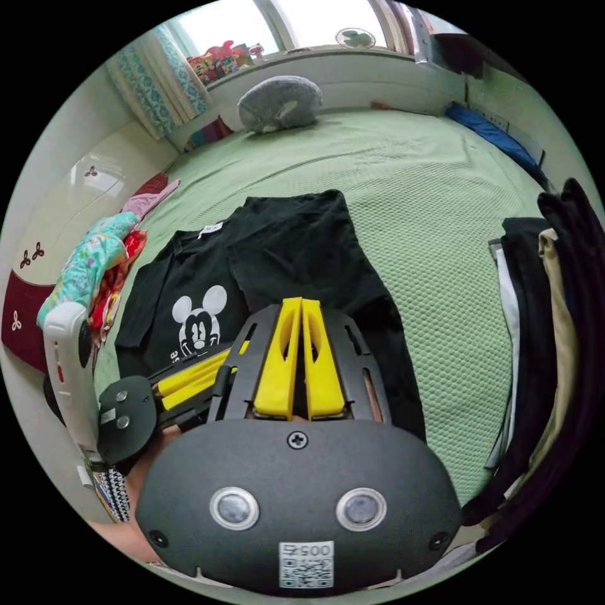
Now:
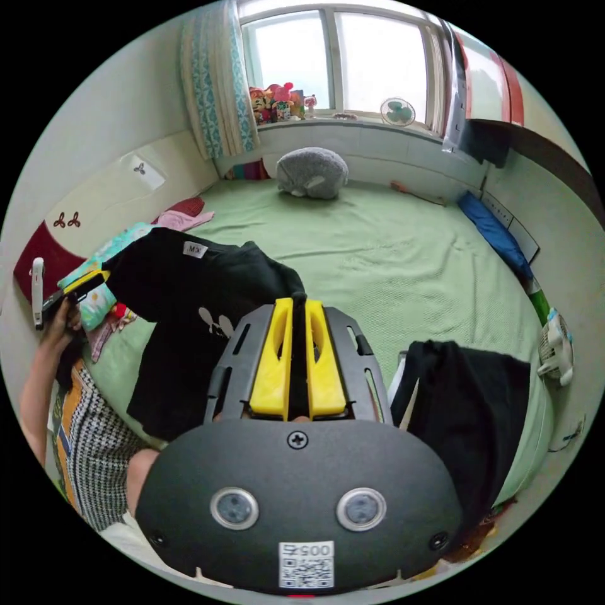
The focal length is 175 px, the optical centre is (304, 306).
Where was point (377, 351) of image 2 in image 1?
[461, 243]
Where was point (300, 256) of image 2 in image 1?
[298, 166]
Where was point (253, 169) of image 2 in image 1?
[213, 129]
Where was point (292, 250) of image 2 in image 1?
[284, 165]
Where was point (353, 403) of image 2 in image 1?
on the gripper
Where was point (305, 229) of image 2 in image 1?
[293, 148]
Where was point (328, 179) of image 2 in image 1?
[302, 101]
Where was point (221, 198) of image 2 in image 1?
[185, 166]
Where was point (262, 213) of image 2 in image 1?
[234, 155]
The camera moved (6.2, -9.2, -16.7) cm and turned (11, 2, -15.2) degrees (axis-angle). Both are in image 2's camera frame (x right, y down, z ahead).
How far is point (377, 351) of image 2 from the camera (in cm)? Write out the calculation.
Same point in image 1: (461, 243)
Lens distortion: too large to triangulate
Depth ≈ 36.2 cm
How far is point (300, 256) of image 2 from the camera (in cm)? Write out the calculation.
Same point in image 1: (298, 166)
Lens distortion: too large to triangulate
Depth ≈ 57.2 cm
